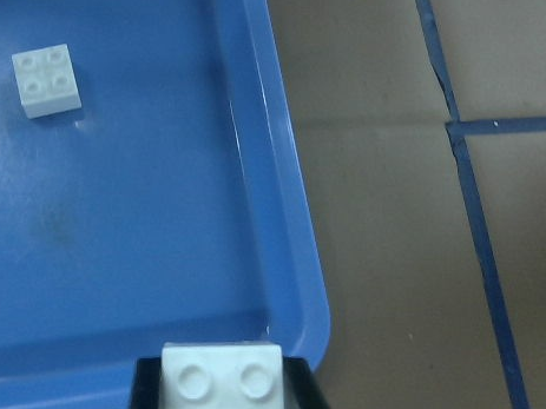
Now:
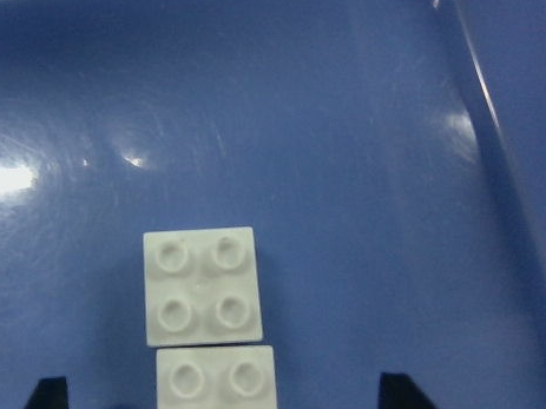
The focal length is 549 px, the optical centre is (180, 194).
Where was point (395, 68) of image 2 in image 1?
out of view
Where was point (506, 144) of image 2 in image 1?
[216, 9]
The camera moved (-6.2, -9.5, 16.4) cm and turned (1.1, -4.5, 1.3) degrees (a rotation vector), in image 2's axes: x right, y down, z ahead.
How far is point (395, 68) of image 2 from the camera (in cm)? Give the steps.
Same point in image 1: out of view, so can't triangulate
Depth ≈ 19.6 cm
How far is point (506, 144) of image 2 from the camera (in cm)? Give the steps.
Same point in image 1: (216, 9)
Lens distortion: small
With the camera's turn undone = (216, 9) rotated by (-1.1, 4.5, -1.3) degrees = (255, 18)
Parallax in x = 255 − 506 = -251 px
Pixels from centre = 255 − 180 = 75 px
Depth = (focal length × move right − pixels from centre × move ahead) ÷ parallax = (549 × (-6.2) − 75 × 16.4) ÷ (-251) = (-3403.8 − 1230) ÷ (-251) = -4633.8 ÷ (-251) = 18.5 cm
